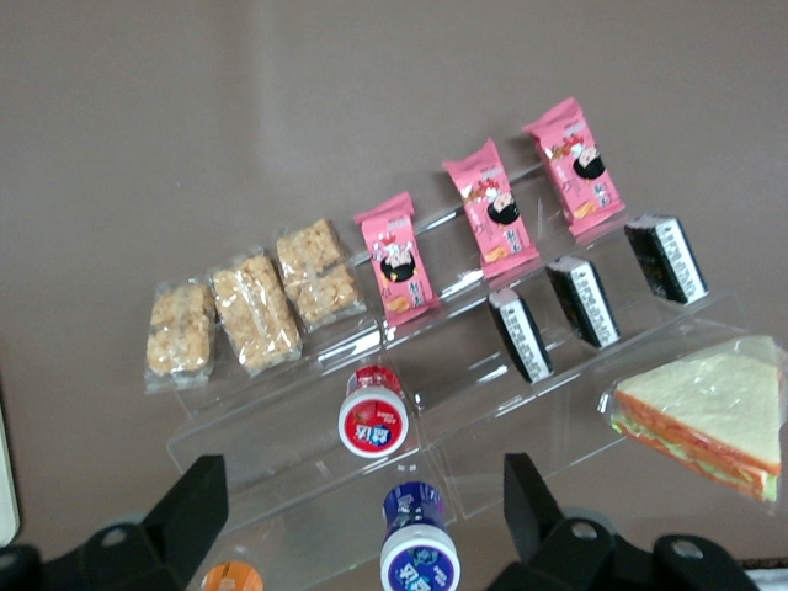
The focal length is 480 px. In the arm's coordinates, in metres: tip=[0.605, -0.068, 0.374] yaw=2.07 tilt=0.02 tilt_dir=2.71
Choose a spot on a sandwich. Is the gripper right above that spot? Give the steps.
Sandwich: pixel (707, 409)
Going straight down, the gripper lands at: (385, 313)
Gap right in the picture ≈ 0.231 m
Gap up in the picture ≈ -0.053 m
Picture right, in the arm's axes = (cos(yaw), sin(yaw)) = (cos(2.07), sin(2.07)) = (-0.479, 0.878)
Picture up, in the arm's axes = (-sin(yaw), cos(yaw)) = (-0.878, -0.479)
Move = gap right × picture right + gap up × picture up = 0.231 × (-0.479, 0.878) + (-0.053) × (-0.878, -0.479) = (-0.064, 0.228) m
New position = tip + move = (0.605, -0.068) + (-0.064, 0.228) = (0.541, 0.160) m
Distance to move = √((-0.064)² + 0.228²) = 0.237 m
Lined up (within 0.02 m)? 0.237 ≥ 0.02, so no
